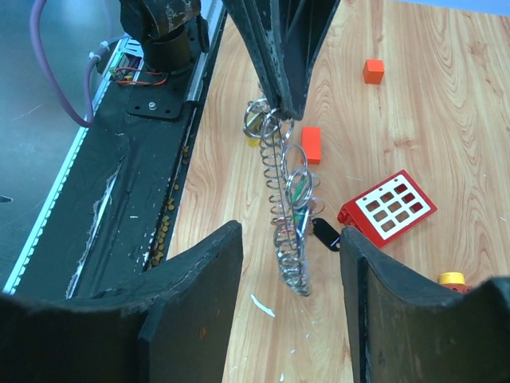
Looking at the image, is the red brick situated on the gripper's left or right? Right
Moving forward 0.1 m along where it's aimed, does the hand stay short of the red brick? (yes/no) Yes
